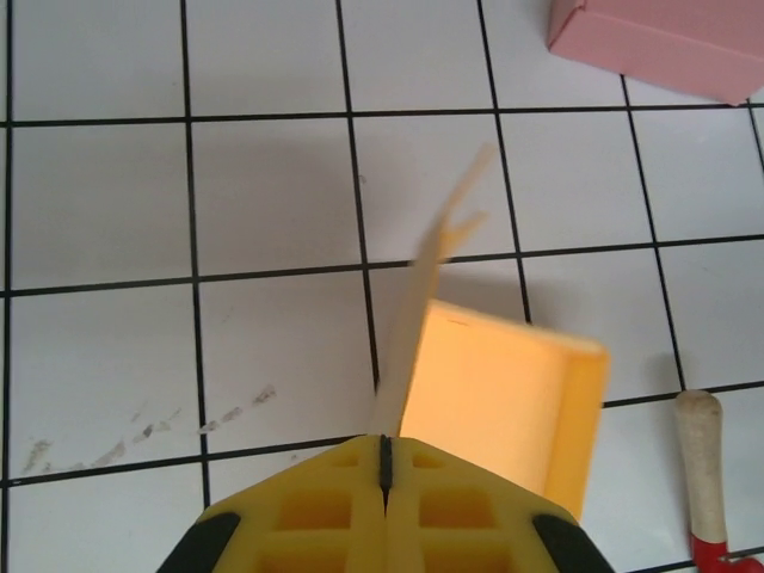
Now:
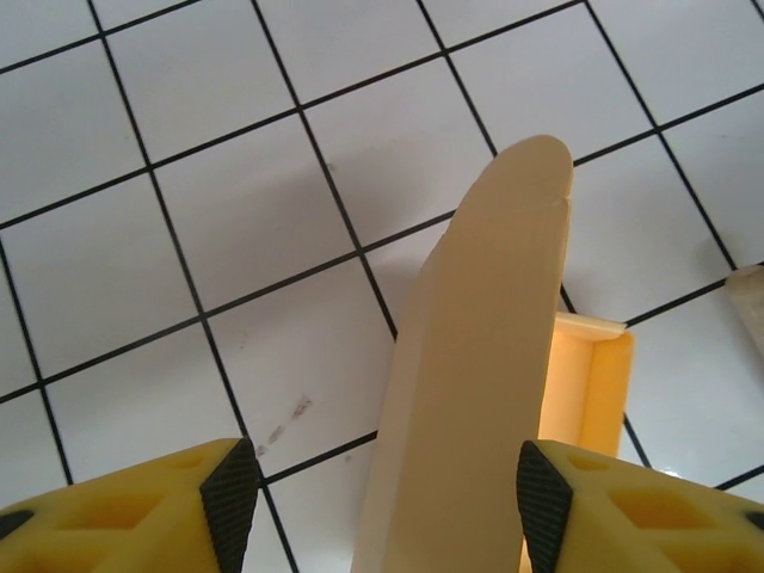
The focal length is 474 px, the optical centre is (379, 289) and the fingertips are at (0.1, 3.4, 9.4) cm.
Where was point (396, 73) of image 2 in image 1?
[448, 114]
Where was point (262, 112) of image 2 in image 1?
[313, 104]
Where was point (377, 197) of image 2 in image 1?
[395, 220]
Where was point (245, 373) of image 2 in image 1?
[220, 346]
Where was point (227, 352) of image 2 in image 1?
[208, 321]
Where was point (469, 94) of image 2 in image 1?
[506, 157]
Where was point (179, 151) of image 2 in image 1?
[222, 114]
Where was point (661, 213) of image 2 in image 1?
[637, 318]
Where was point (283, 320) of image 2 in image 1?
[272, 308]
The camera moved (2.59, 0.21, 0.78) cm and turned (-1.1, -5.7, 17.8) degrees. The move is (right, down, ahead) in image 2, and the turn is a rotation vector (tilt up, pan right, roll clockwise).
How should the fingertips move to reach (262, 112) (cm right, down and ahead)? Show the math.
In image 1: (313, 104)
Lens distortion: small
With the camera's turn undone = (313, 104) rotated by (1.1, 5.7, -17.8) degrees = (305, 118)
Parallax in x = 305 − 262 = 43 px
Pixels from centre = 305 − 379 = -74 px
Depth = (focal length × move right − pixels from centre × move ahead) ÷ parallax = (474 × 2.59 − (-74) × 0.78) ÷ 43 = (1227.66 − (-57.72)) ÷ 43 = 1285.38 ÷ 43 = 29.9 cm
Right of the camera = (x − centre x) × depth ÷ focal length = (262 − 379) × 29.9 ÷ 474 = -7.4 cm
Down from the camera = (y − centre y) × depth ÷ focal length = (112 − 289) × 29.9 ÷ 474 = -11.2 cm
From the fingertips = (right, down, depth) − fingertips = (-7.4, -11.2, 29.9) − (0.1, 3.4, 9.4) = (-7.5, -14.6, 20.5) cm
Between the fingers? no
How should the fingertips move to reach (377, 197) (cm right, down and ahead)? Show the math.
In image 1: (395, 220)
Lens distortion: small
With the camera's turn undone = (395, 220) rotated by (1.1, 5.7, -17.8) degrees = (418, 201)
Parallax in x = 418 − 377 = 41 px
Pixels from centre = 418 − 379 = 39 px
Depth = (focal length × move right − pixels from centre × move ahead) ÷ parallax = (474 × 2.59 − 39 × 0.78) ÷ 41 = (1227.66 − 30.42) ÷ 41 = 1197.24 ÷ 41 = 29.2 cm
Right of the camera = (x − centre x) × depth ÷ focal length = (377 − 379) × 29.2 ÷ 474 = -0.1 cm
Down from the camera = (y − centre y) × depth ÷ focal length = (197 − 289) × 29.2 ÷ 474 = -5.7 cm
From the fingertips = (right, down, depth) − fingertips = (-0.1, -5.7, 29.2) − (0.1, 3.4, 9.4) = (-0.2, -9.1, 19.8) cm
Between the fingers? no
